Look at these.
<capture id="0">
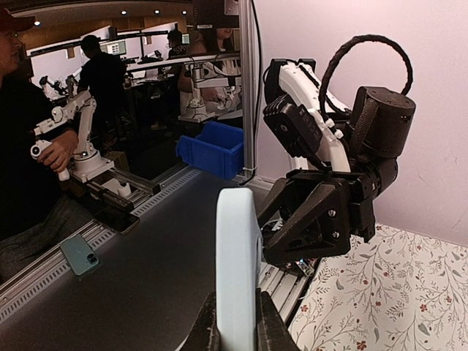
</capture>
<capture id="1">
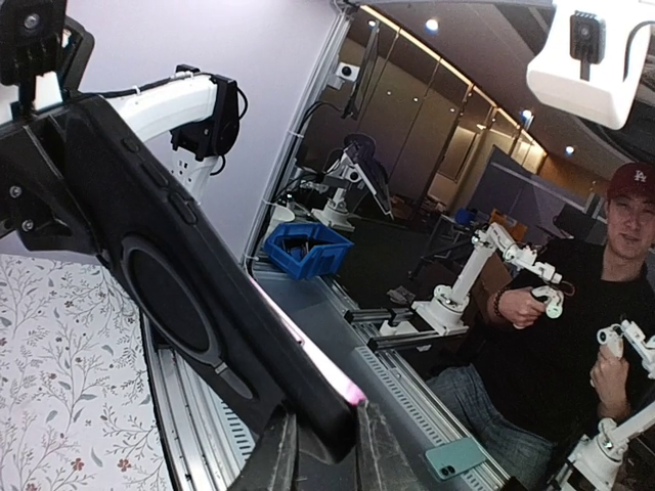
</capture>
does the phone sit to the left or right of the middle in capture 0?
left

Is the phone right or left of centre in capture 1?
right

